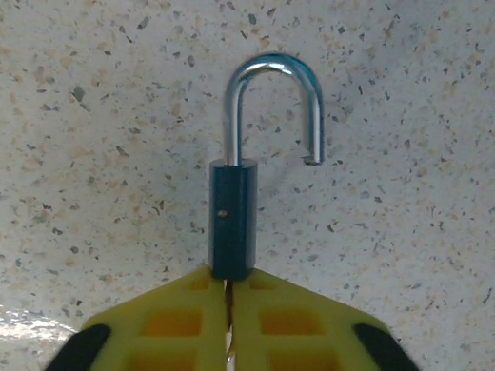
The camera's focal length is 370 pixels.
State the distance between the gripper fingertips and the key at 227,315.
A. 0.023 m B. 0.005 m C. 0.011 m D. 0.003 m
A.
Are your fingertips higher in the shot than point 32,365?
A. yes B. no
A.
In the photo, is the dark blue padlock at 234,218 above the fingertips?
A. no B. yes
B.
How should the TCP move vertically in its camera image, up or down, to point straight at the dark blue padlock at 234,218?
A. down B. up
B.
